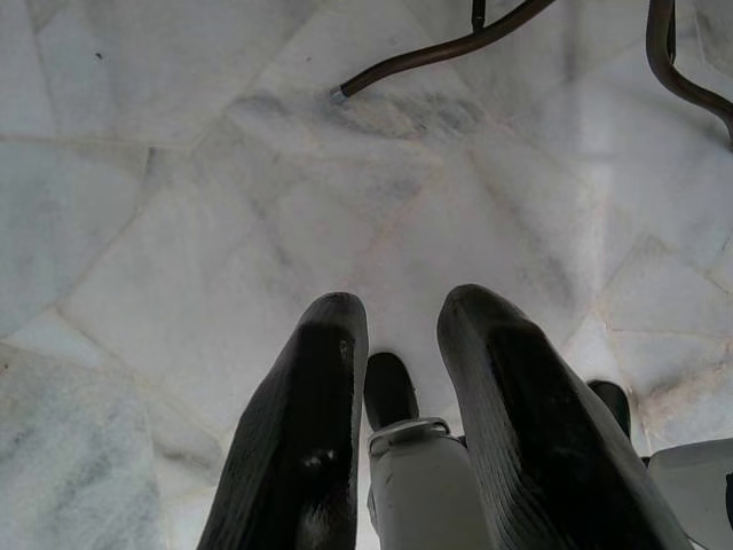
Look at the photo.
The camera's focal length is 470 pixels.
Measure the straight-line distance from point column 369, row 296 to the marble tile floor at column 172, row 207. Use millimeters. Answer in JSON. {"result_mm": 333}
Between point column 376, row 122 and point column 588, row 138, how far is it (millimeters)? Answer in JSON. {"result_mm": 335}
closest to cam between point column 493, row 305 and the marble tile floor at column 172, row 207? Answer in JSON. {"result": "point column 493, row 305"}
Tell me the distance from the viewpoint to point column 199, row 301. Use millimeters. Answer in JSON. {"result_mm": 696}
Depth reading at point column 341, row 202 (millimeters)? Answer in JSON. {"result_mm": 714}
Say the depth of point column 22, row 424. Use millimeters. Answer in JSON. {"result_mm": 673}
